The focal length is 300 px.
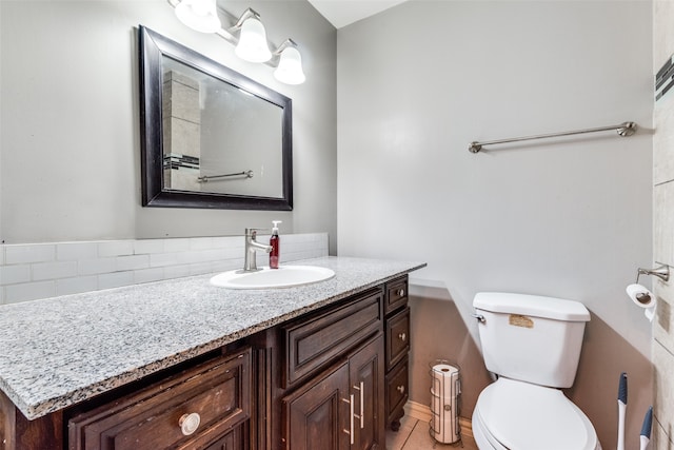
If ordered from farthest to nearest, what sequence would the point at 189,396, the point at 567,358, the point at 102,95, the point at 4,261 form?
the point at 567,358, the point at 102,95, the point at 4,261, the point at 189,396

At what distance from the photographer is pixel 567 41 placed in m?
1.37

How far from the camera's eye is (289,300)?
2.72 ft

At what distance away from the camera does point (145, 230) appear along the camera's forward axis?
1.07 metres

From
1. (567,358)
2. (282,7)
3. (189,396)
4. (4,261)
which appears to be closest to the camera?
(189,396)

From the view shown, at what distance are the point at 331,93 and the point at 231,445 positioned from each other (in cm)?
193

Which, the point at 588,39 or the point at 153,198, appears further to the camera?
the point at 588,39

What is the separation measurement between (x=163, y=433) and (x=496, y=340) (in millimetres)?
1299

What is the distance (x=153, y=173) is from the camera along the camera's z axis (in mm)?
1074

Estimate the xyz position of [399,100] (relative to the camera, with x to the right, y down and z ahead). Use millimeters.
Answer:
(375, -744, 1809)

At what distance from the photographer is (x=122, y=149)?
3.32 ft

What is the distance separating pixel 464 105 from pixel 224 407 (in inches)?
66.1

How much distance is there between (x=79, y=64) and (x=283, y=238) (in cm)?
103

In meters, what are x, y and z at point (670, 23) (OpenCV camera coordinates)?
(1.18, -0.71, 1.07)

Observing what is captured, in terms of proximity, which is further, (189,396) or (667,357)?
(667,357)

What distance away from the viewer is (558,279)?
1.38 metres

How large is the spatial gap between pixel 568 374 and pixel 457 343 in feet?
1.61

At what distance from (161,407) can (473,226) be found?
1494mm

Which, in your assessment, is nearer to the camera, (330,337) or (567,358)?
(330,337)

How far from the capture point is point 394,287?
53.9 inches

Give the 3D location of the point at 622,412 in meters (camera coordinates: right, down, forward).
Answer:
(1.00, 0.66, 1.06)

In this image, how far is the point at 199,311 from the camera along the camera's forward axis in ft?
2.43

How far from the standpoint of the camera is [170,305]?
793mm
